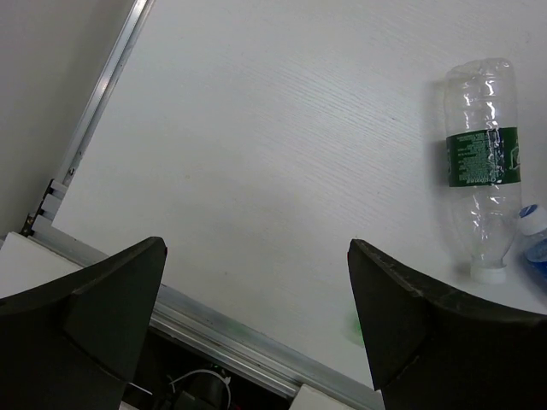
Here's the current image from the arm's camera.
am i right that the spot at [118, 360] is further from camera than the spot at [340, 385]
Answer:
No.
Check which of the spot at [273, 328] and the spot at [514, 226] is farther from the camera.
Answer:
The spot at [273, 328].
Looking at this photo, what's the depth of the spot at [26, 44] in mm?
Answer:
339 mm.
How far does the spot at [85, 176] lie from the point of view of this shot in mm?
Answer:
393 mm.
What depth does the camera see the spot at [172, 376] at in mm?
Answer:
399 mm.
